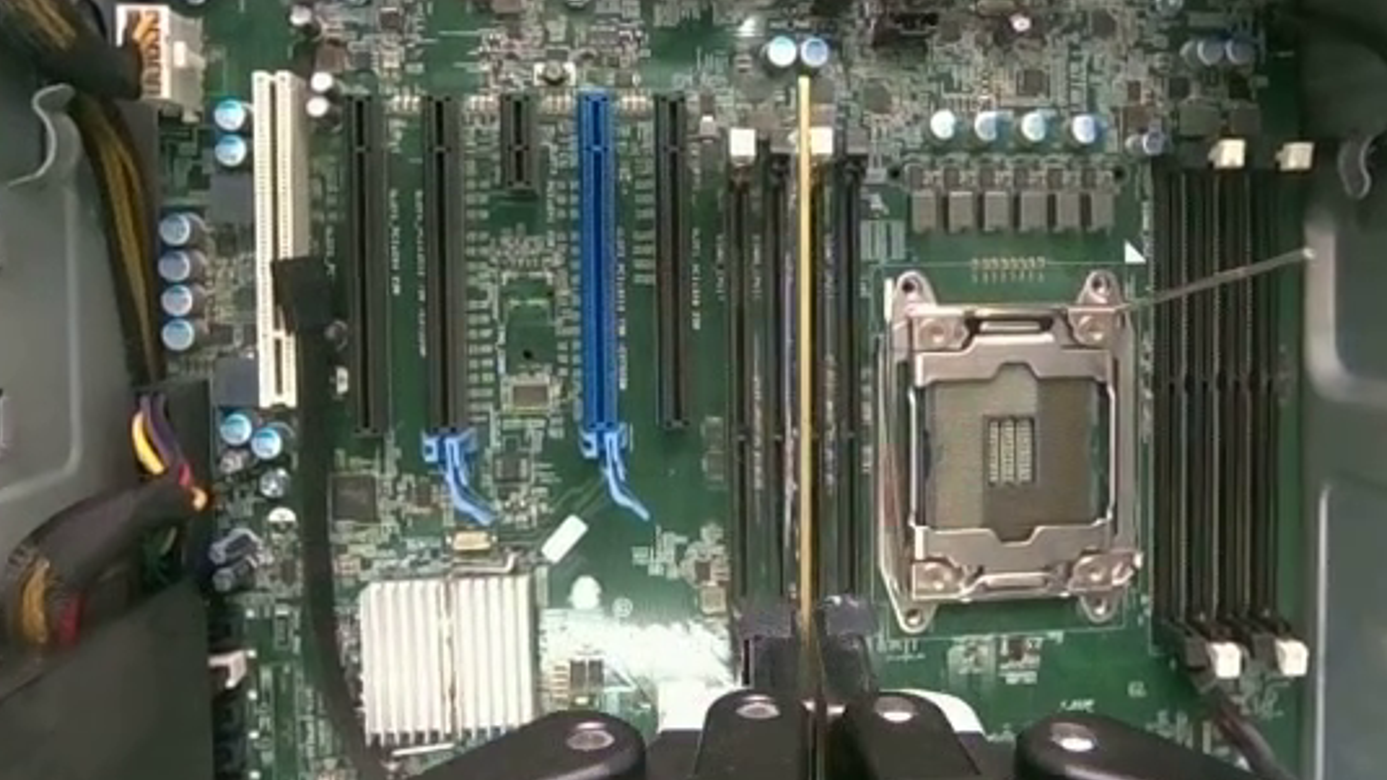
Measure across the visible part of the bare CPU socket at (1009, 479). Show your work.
Physical size ≈ 8.3 cm
Edge pixels: (1009, 307), (1009, 597)
Apparent size = 597 − 307 = 290 px
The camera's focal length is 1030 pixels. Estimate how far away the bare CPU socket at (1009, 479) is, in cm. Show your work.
Distance = focal length × physical size / apparent size = 1030 × 8.3 / 290 = 29.5 cm
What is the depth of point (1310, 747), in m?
0.302
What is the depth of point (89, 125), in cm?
24.0
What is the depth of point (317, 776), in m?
0.275
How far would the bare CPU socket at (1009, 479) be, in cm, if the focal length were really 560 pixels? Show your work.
Distance = focal length × physical size / apparent size = 560 × 8.3 / 290 = 16.0 cm
